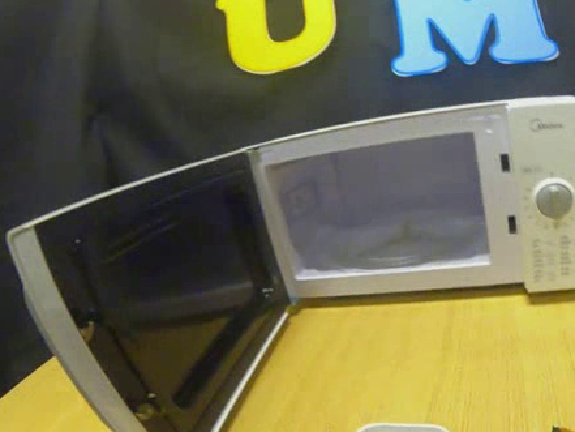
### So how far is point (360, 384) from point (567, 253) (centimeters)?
Approximately 26.6 cm.

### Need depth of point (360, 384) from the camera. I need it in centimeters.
It's about 35.7 cm away.

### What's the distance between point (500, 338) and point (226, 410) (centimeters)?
About 27.2 cm apart.

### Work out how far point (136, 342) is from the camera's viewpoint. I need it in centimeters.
That's 27.6 cm.

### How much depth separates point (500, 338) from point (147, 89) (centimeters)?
Roughly 72.1 cm.

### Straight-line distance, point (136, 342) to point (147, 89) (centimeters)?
Just about 97.7 cm.

